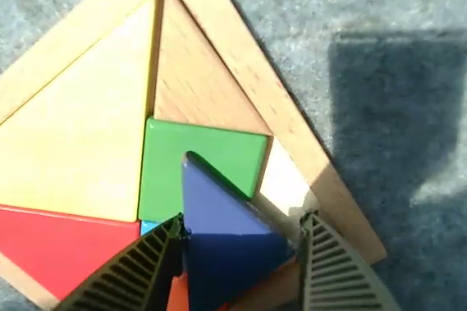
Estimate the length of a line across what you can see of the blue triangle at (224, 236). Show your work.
Actual span ≈ 2.9 cm
Opposite edges: (188, 238), (282, 234)
Span in the image = √((282 - 188)² + (238 - 234)²) = 94 px
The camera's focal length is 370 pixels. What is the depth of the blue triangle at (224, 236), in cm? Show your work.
Depth = focal length × actual span / span in the image = 370 × 2.9 / 94 = 11.4 cm
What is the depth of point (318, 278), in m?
0.092
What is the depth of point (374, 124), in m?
0.114
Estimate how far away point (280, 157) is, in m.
0.115
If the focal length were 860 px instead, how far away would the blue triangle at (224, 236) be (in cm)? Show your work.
Depth = focal length × actual span / span in the image = 860 × 2.9 / 94 = 26.5 cm
